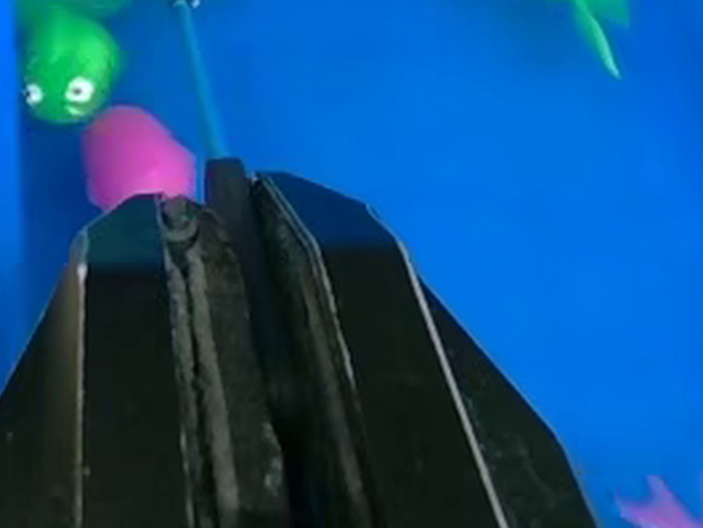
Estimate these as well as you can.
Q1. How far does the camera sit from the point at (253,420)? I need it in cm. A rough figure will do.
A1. about 7 centimetres

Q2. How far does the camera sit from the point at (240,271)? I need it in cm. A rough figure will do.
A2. about 8 centimetres

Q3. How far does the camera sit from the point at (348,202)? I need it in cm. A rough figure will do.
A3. about 8 centimetres

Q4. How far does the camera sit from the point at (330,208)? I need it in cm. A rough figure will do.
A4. about 8 centimetres

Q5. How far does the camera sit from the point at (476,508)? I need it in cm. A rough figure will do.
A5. about 6 centimetres

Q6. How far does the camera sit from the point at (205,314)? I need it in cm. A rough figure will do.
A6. about 7 centimetres

